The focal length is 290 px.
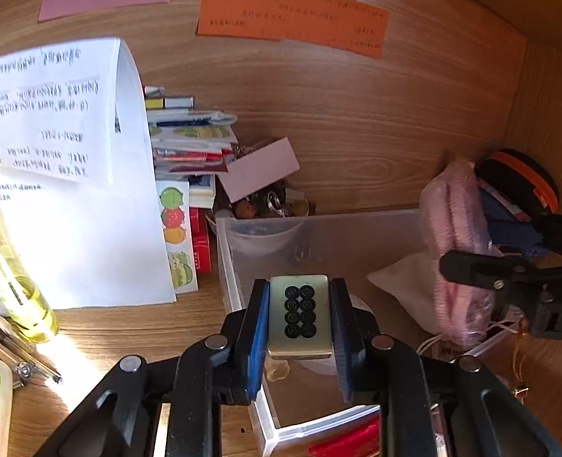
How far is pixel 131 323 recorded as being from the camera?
0.707 feet

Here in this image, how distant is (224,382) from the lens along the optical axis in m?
0.069

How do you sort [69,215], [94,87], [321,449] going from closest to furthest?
[94,87] → [321,449] → [69,215]

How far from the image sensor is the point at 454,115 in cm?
35.5

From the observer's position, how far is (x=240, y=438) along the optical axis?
15.4cm

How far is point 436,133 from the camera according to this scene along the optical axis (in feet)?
1.203

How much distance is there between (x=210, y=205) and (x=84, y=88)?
13.8 cm

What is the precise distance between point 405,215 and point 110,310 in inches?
11.67

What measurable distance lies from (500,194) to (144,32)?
1.702 ft

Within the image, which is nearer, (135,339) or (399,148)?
(135,339)

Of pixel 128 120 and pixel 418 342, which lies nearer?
pixel 128 120

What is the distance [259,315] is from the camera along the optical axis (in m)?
0.095

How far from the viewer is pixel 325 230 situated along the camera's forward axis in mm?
257

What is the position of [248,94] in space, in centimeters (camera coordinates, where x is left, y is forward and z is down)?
(3.6, 27.6, -13.9)

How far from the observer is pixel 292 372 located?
20.0 centimetres

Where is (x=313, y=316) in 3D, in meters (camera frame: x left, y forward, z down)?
(-0.012, 0.107, 0.034)

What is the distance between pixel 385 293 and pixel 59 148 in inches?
11.29

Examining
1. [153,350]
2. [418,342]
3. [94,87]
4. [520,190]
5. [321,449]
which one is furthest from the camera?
[520,190]

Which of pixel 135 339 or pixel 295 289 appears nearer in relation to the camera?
pixel 295 289

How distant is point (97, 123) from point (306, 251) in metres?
0.217

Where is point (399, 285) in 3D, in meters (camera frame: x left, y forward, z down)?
(-0.107, 0.245, 0.053)

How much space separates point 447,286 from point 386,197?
0.925ft

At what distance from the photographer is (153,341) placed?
0.206m
